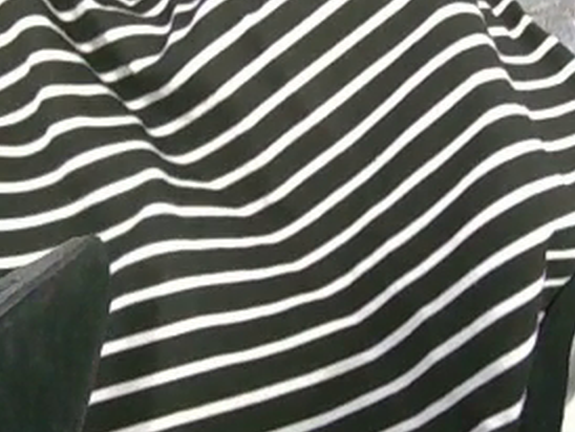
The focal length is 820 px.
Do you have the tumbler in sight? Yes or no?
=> No.
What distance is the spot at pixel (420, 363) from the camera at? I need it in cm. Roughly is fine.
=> 17 centimetres.
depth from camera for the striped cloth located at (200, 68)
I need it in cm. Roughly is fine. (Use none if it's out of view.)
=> 20 centimetres.
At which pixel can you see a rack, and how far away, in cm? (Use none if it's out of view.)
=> none
